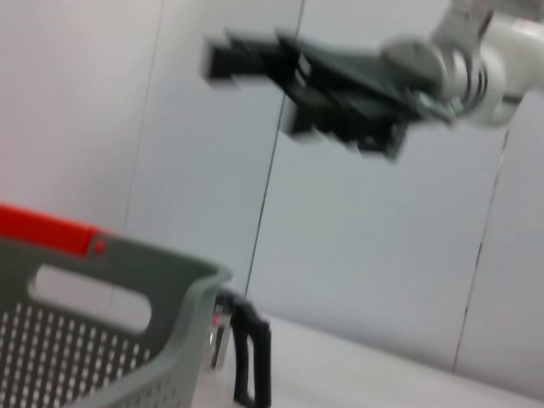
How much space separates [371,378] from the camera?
29.22 inches

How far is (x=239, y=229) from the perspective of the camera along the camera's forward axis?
0.923 m

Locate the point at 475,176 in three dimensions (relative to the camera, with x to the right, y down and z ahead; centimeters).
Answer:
(34.0, -5.0, 84.8)

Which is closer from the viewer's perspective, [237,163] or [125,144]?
[125,144]

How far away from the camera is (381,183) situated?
89.7 centimetres

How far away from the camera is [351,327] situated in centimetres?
92.2

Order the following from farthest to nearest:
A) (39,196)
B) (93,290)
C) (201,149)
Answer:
(201,149)
(93,290)
(39,196)

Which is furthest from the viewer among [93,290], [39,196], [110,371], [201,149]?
[201,149]

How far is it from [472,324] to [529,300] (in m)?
0.096

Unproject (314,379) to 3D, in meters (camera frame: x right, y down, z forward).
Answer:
(0.064, 0.231, 0.696)

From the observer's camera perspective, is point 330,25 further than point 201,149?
Yes

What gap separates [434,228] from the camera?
871 mm

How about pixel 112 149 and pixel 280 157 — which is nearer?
pixel 112 149

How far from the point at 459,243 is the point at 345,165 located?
0.754 ft

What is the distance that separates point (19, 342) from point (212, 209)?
1.459ft

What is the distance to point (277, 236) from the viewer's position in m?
0.961

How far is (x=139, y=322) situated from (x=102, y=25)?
0.381 m

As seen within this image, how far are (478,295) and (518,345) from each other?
97 millimetres

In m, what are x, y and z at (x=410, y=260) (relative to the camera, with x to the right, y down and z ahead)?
(0.245, 0.091, 0.886)

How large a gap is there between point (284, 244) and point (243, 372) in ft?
1.407

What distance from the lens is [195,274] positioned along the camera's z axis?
1.161 ft

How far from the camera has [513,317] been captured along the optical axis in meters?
0.840

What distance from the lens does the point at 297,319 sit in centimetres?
95.4
